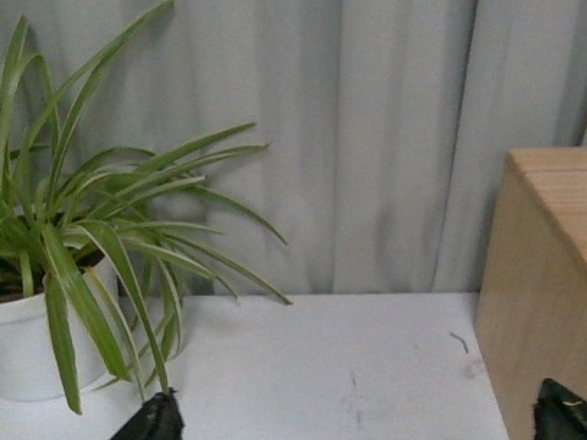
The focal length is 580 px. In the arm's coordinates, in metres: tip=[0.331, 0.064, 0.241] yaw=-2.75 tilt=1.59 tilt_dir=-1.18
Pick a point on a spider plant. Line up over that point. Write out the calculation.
Spider plant: pixel (45, 240)
Spot straight below the gripper: below the picture
Error right in the picture ≈ -0.202 m
Error up in the picture ≈ 0.330 m
Picture right, in the arm's axes = (cos(yaw), sin(yaw)) = (cos(-2.75), sin(-2.75)) = (-0.924, -0.382)
Picture up, in the arm's axes = (-sin(yaw), cos(yaw)) = (0.382, -0.924)
Move = error right · picture right + error up · picture up = -0.202 · (-0.924, -0.382) + 0.330 · (0.382, -0.924) = (0.313, -0.228) m
Goal = tip + move = (0.331, 0.064) + (0.313, -0.228) = (0.644, -0.164) m
Distance to move = √(0.313² + (-0.228)²) = 0.387 m
Lined up before the move (within 0.02 m)? 0.387 ≥ 0.02, so no
